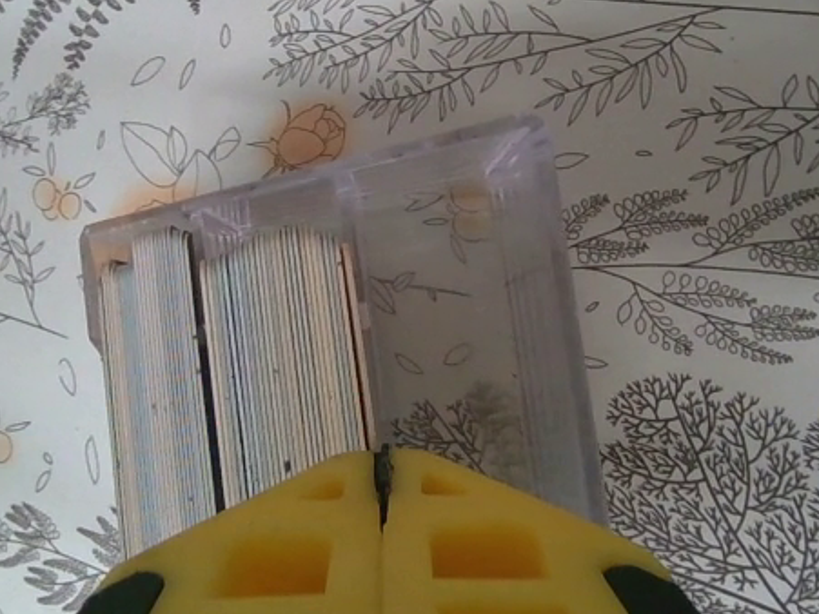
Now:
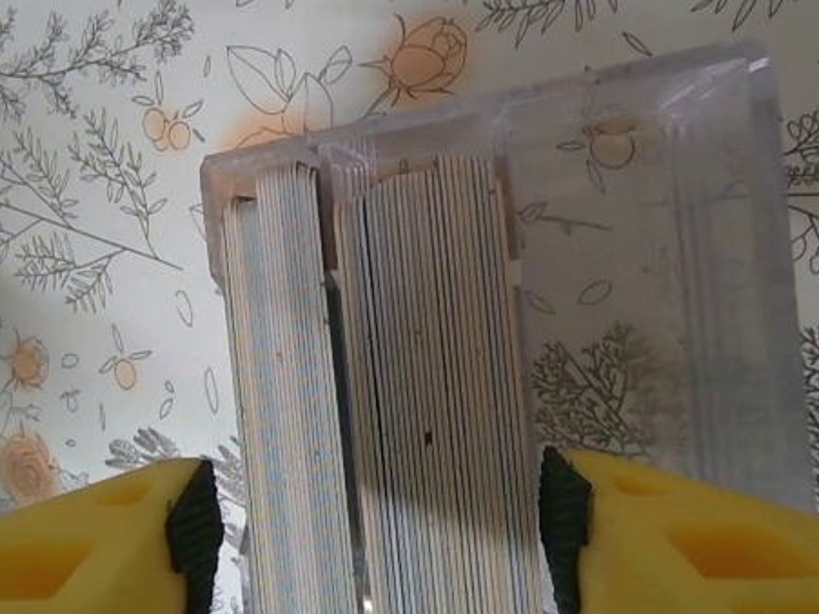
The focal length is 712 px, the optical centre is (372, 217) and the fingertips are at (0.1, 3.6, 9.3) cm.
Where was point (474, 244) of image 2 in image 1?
[324, 294]
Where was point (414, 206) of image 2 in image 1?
[271, 261]
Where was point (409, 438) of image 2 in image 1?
[270, 468]
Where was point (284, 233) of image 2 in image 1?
[158, 293]
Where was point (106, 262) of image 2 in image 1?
out of view
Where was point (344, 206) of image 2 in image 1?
[209, 263]
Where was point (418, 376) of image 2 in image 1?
[277, 411]
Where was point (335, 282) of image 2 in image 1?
[204, 334]
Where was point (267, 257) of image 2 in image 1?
[143, 315]
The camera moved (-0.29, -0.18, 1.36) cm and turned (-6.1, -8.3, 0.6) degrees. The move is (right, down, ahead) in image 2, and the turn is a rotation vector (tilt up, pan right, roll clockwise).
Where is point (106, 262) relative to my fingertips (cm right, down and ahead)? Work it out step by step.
Match in image 1: out of view, so can't triangulate
Estimated depth ≈ 22.0 cm
Right of the camera = (x - centre x) × depth / focal length = (106 - 372) × 22.0 / 712 = -8.2 cm
Down from the camera = (y - centre y) × depth / focal length = (262 - 217) × 22.0 / 712 = 1.4 cm
Offset = (right, down, depth) - fingertips = (-8.2, 1.4, 22.0) - (0.1, 3.6, 9.3) = (-8.3, -2.2, 12.7) cm
Is that point where the fingertips would close? no
